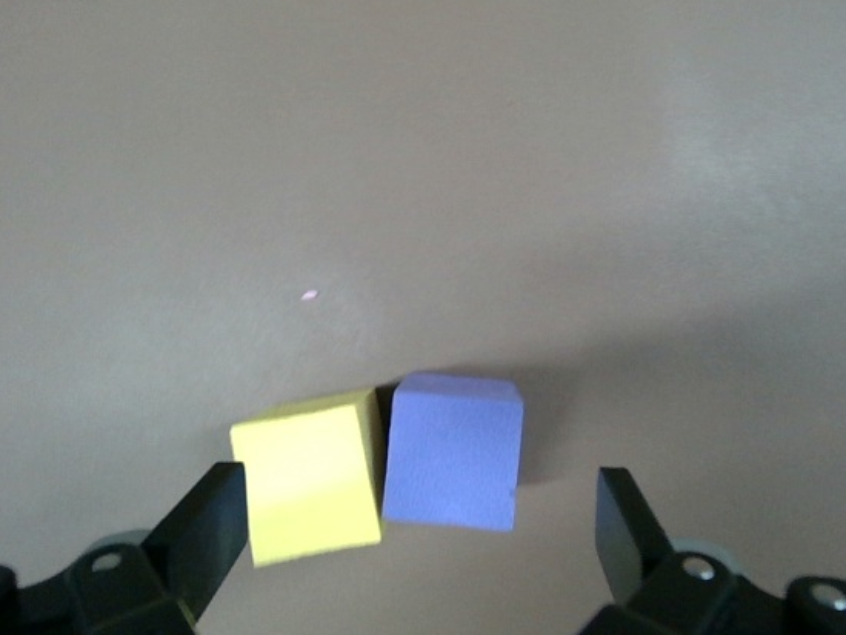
> Rotate the picture so its left edge becomes the top. Is the purple block at pixel (457, 426) now above or below the yellow block at pixel (309, 454)?
Below.
> To set a block down between the purple block at pixel (457, 426) and the yellow block at pixel (309, 454) in the image, which side of the purple block at pixel (457, 426) should it go on, left or right?
Left.
